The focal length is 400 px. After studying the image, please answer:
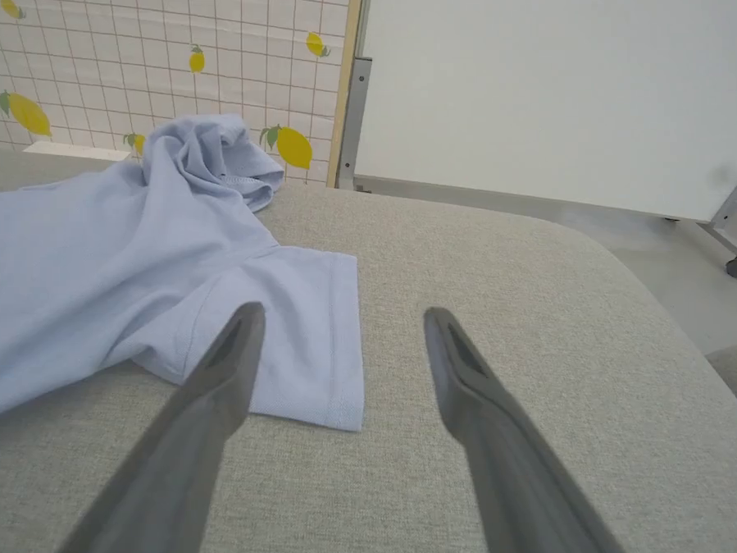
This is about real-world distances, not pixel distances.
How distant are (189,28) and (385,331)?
777mm

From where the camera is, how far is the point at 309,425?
212mm

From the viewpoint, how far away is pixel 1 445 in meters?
0.172

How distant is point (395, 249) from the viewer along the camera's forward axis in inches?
14.27

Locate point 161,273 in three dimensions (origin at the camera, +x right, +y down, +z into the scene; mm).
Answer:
(-127, -2, 239)

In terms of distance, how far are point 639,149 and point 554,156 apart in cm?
22.5

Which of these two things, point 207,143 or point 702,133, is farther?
point 702,133

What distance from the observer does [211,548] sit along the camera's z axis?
16.4 cm

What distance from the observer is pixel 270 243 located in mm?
314

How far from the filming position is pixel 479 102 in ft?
3.433

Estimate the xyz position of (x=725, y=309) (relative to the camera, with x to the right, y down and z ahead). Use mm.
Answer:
(892, 83, 1070)

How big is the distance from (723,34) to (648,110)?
20.7cm

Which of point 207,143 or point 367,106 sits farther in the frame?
point 367,106

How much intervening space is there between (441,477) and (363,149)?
100.6cm

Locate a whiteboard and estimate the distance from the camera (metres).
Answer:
[582,83], 1.031 metres

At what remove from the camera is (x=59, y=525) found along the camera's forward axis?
0.514 ft

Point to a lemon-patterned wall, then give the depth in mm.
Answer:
(50, 49), 738 mm

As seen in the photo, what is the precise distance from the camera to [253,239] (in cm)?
30.8

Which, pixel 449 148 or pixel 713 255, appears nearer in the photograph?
pixel 449 148
